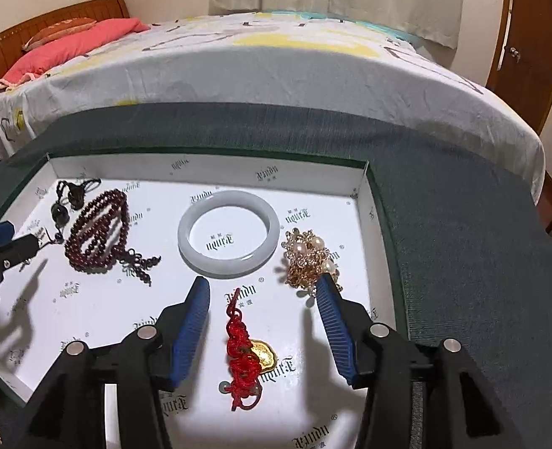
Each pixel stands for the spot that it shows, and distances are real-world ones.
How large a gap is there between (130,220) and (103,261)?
0.136ft

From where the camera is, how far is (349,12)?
3.674 ft

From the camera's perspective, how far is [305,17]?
1203 millimetres

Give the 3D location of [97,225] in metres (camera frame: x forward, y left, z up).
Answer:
(0.167, 0.140, -0.001)

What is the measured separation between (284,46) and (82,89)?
1.495 feet

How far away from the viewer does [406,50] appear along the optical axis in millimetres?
570

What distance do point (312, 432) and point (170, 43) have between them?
28.47 inches

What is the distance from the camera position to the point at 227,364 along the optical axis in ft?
0.39

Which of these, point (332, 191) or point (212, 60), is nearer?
point (332, 191)

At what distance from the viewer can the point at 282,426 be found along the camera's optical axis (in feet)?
0.32

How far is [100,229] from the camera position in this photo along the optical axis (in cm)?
15.7

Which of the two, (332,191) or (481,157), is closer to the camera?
(332,191)

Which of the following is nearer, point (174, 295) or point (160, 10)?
point (174, 295)

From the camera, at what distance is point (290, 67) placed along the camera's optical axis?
0.32 m

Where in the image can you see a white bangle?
[228,232]

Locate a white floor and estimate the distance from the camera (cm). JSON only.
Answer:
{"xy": [340, 217], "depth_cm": 18.6}

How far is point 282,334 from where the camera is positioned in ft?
0.43

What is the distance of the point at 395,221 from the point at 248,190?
12.3 centimetres

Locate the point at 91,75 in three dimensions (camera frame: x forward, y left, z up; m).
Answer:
(0.379, 0.394, 0.322)
